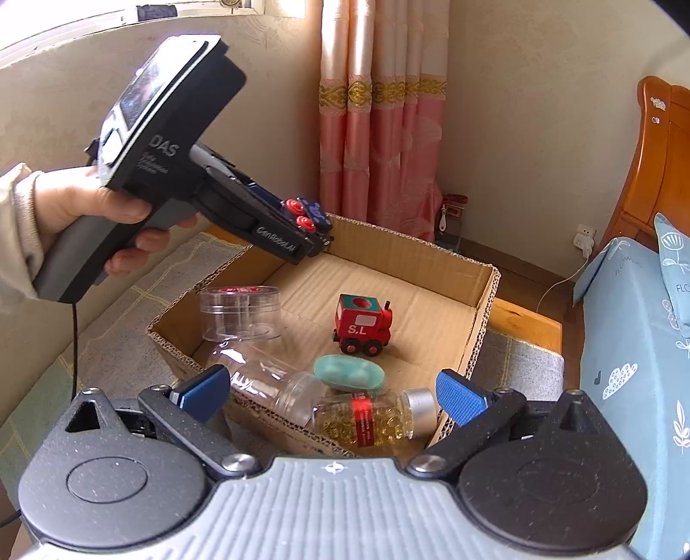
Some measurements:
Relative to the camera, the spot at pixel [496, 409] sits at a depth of 7.6 cm.
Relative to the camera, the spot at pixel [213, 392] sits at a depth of 11.0 cm.
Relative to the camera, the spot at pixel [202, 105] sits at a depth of 11.7 cm.
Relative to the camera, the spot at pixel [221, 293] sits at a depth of 25.6 cm.
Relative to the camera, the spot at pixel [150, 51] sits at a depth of 27.1 cm.
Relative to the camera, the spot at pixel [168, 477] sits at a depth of 4.7 cm.
